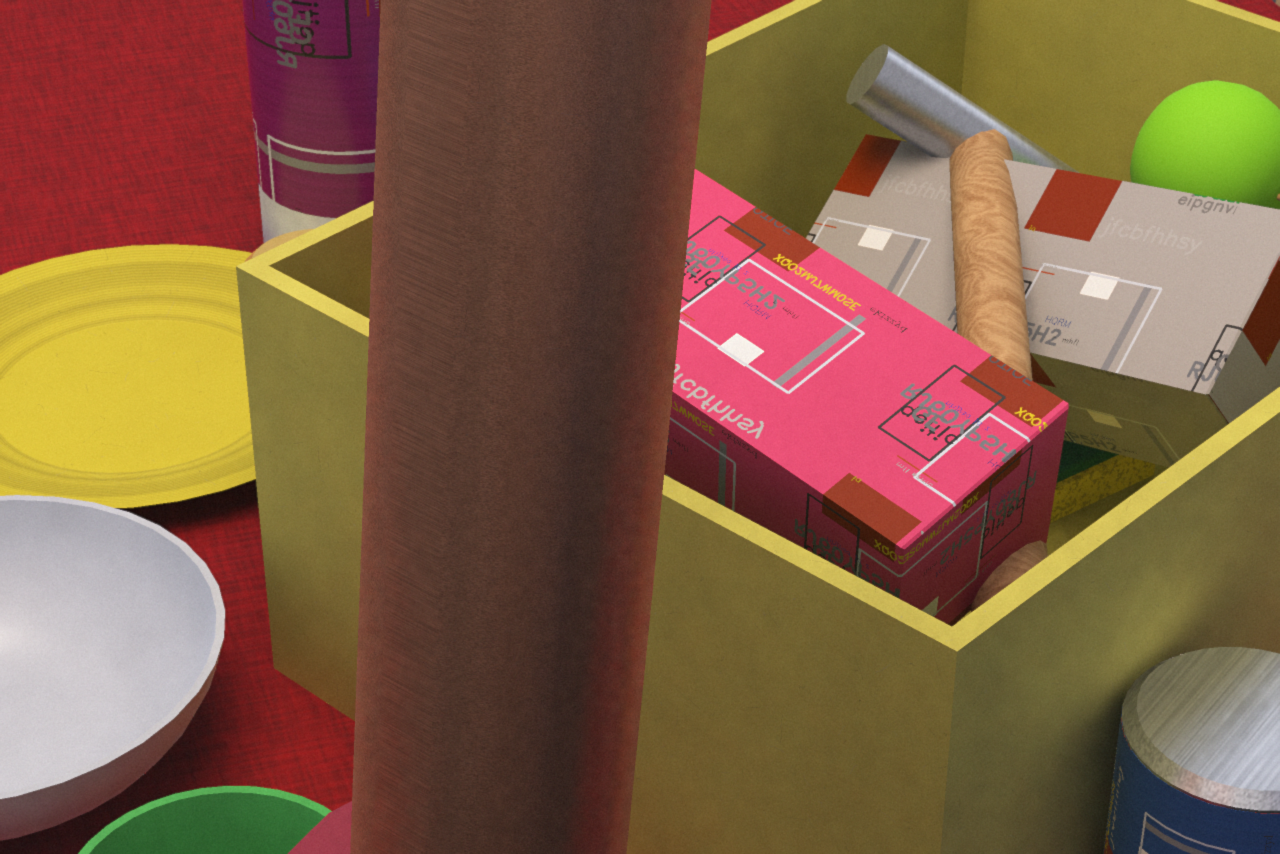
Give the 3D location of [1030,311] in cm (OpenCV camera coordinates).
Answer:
(14.2, -4.2, 98.5)

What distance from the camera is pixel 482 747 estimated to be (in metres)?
0.605

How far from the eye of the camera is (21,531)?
3.264 feet

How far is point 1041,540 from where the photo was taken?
84.5cm

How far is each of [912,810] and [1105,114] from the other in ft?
1.457

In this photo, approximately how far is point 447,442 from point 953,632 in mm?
214

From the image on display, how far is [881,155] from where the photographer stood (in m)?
1.065

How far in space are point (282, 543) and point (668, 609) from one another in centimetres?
19.5

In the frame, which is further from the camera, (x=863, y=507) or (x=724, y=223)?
(x=724, y=223)

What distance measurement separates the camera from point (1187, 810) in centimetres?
77.9

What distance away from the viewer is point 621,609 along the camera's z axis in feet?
1.970

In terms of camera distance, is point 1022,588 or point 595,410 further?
point 1022,588

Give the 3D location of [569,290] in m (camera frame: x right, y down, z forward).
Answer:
(-0.014, -0.028, 0.550)

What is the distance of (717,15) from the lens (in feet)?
4.783

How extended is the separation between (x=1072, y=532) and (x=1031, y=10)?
8.92 inches

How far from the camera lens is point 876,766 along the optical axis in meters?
0.771

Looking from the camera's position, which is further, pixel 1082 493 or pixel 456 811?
pixel 1082 493
